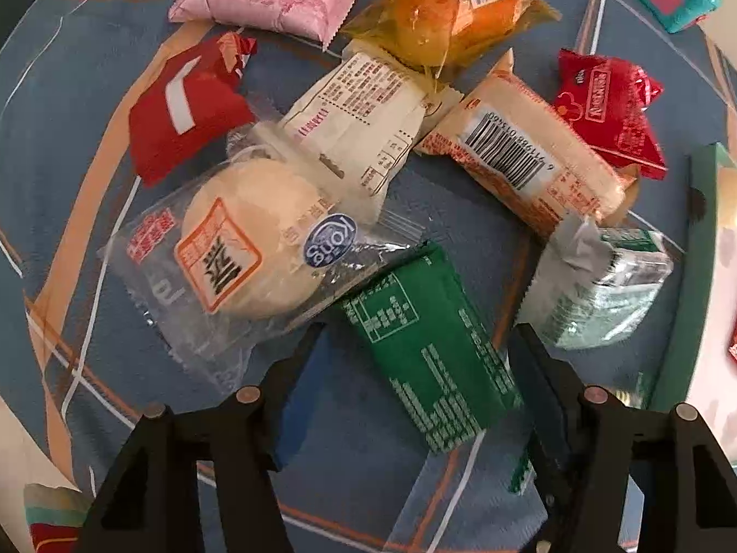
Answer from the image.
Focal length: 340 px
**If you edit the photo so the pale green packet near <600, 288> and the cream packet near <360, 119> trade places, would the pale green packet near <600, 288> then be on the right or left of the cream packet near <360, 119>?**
Left.

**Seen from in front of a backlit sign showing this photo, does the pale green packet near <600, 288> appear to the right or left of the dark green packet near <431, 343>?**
Right.

